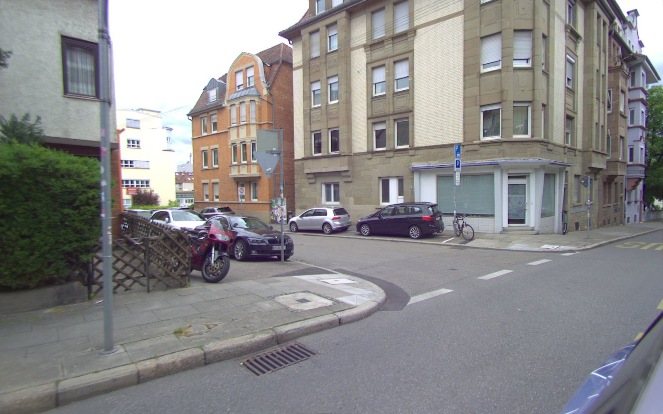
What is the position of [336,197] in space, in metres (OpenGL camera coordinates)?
(0.63, 0.40, -23.47)

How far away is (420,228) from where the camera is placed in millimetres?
15904

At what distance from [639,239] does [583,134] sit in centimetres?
698

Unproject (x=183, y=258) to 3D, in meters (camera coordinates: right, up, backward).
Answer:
(-2.50, -0.93, -5.97)

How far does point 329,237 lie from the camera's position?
17511 mm

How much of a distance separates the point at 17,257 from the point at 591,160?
86.5 feet

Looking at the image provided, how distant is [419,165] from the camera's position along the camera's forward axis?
60.8ft

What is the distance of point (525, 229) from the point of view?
16.3 metres

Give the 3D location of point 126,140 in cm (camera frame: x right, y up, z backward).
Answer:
(-3704, 1108, -6347)

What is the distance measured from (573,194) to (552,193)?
3058mm

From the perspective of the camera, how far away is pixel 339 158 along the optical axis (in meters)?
22.1

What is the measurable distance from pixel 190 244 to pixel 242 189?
19.4 meters

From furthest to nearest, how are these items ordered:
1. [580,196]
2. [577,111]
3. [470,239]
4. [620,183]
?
1. [620,183]
2. [580,196]
3. [577,111]
4. [470,239]

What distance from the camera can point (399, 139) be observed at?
928 inches

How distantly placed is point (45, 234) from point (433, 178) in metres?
17.1

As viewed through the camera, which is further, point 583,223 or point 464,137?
point 583,223

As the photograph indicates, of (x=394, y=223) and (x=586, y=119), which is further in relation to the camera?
(x=586, y=119)

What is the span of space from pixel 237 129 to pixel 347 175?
1154 cm

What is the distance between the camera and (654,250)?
12.2 m

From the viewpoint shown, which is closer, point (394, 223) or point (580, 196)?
point (394, 223)

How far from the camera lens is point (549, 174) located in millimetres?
17549

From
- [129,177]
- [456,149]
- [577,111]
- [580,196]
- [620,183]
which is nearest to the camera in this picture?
[456,149]

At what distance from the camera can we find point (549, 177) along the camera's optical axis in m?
17.6
